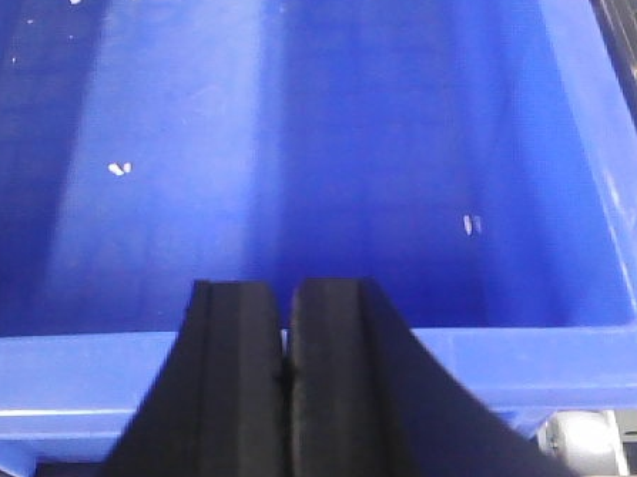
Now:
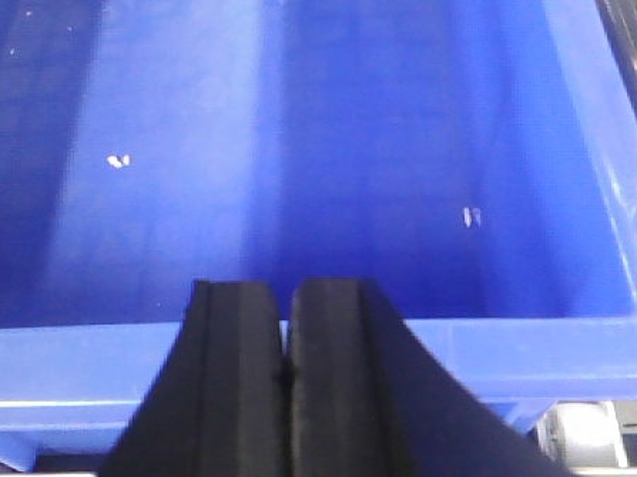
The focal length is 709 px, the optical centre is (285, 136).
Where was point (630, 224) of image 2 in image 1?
[629, 232]
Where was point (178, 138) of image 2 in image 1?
[179, 146]
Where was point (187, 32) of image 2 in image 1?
[188, 40]
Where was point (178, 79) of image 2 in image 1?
[179, 87]
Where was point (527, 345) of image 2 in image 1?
[528, 354]
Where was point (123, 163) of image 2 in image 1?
[124, 170]
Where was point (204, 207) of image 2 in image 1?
[205, 215]
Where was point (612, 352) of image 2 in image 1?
[612, 361]
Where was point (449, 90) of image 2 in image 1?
[449, 98]
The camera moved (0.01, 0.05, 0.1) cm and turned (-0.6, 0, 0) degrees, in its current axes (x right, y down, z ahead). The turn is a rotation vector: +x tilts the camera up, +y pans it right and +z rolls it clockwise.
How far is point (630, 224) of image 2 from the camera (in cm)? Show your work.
Match in image 1: (629, 232)
Lens distortion: small
Corrected for the turn = (629, 232) rotated by (0.6, 0, 0) degrees = (629, 224)
Parallax in x = 629 − 630 = -1 px, too small to triangulate
Estimated depth ≈ 20.4 cm
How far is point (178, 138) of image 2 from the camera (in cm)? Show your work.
Match in image 1: (179, 146)
Lens distortion: small
Corrected for the turn = (179, 146) rotated by (0.6, 0, 0) degrees = (179, 139)
Parallax in x = 179 − 178 = 1 px, too small to triangulate
Estimated depth ≈ 44.6 cm
